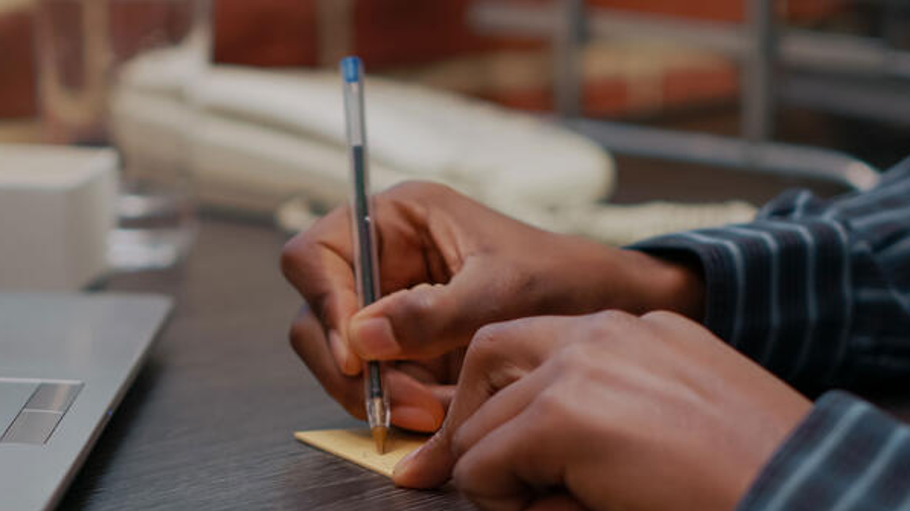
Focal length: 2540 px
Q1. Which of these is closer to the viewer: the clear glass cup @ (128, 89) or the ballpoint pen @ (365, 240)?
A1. ballpoint pen

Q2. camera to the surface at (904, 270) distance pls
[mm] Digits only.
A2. 944

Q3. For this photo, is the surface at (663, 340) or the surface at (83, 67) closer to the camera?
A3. surface at (663, 340)

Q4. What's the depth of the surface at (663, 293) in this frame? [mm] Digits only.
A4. 920

